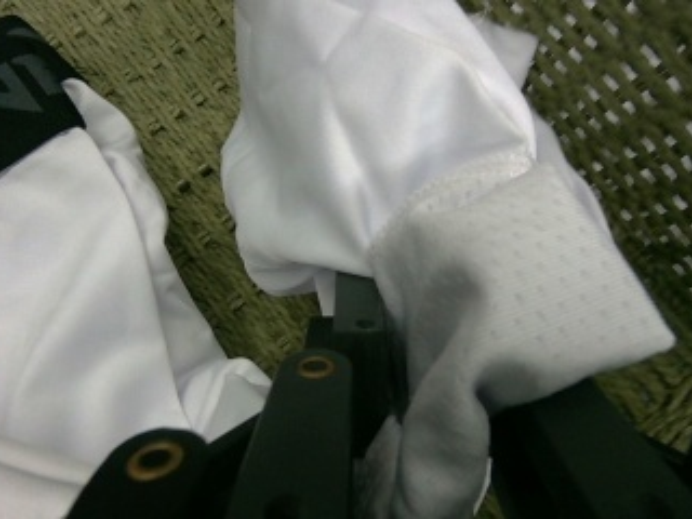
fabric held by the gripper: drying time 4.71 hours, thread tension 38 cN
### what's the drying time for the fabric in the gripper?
its drying time is 4.71 hours.

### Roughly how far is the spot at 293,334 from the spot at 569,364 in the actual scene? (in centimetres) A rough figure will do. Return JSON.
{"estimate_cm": 12}

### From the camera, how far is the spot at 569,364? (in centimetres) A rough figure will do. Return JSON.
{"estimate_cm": 6}

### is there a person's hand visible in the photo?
no, there isn't one

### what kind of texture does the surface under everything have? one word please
woven

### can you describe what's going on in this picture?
a black gripper with brass-coloured rings at its joints is reaching in from the bottom and seems to be holding a piece of white fabric. more white fabric with a black band lies on the left. everything is on an olive-green woven surface with small gaps in it.

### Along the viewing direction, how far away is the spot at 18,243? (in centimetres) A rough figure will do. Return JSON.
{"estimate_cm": 15}

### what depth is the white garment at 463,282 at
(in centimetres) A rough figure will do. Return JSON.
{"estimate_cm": 7}

